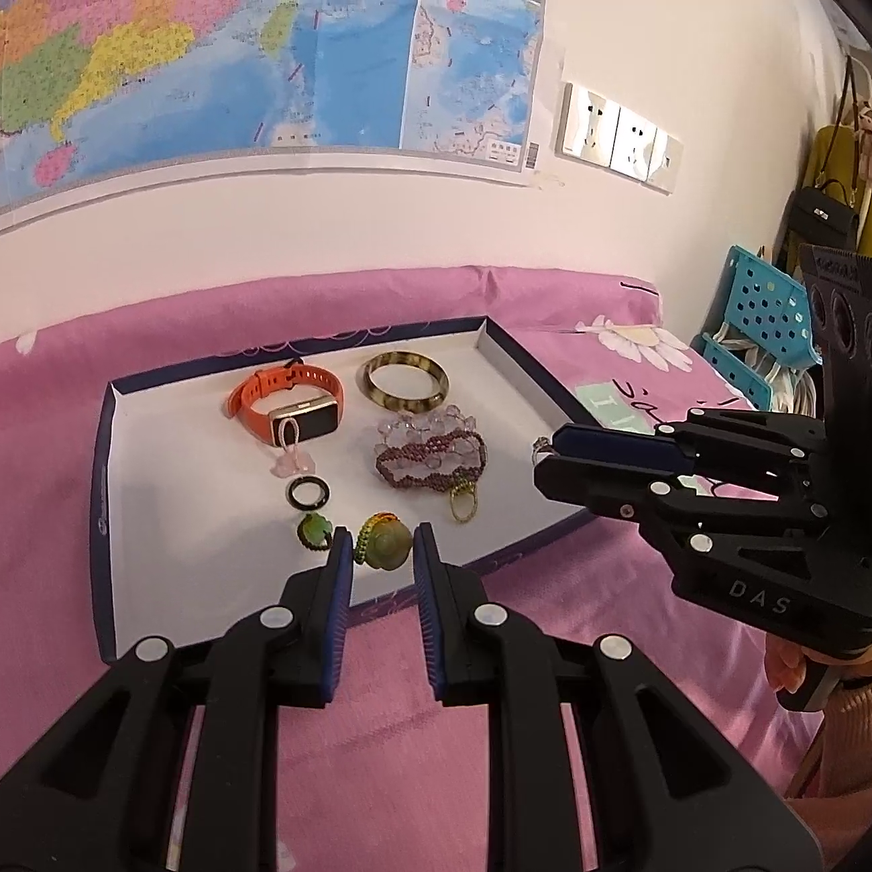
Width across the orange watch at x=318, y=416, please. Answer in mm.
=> 68 millimeters
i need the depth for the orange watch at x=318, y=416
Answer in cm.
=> 24.0 centimeters
